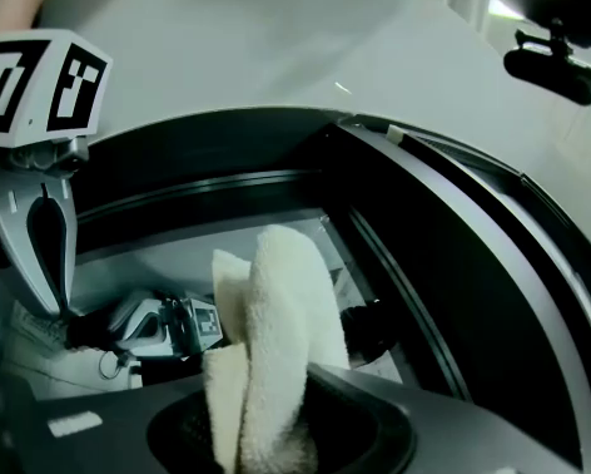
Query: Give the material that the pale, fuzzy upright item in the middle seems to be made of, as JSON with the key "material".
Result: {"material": "fabric"}
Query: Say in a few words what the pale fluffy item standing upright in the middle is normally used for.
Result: wiping and drying things
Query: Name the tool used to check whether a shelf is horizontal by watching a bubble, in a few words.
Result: a spirit level
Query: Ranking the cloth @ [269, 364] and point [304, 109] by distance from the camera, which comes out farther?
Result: Point [304, 109] is further.
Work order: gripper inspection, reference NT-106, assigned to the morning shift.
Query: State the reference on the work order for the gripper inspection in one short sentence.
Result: The work order's reference is NT-106.
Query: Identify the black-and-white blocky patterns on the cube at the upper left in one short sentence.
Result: They are visual markers that a camera can recognise.
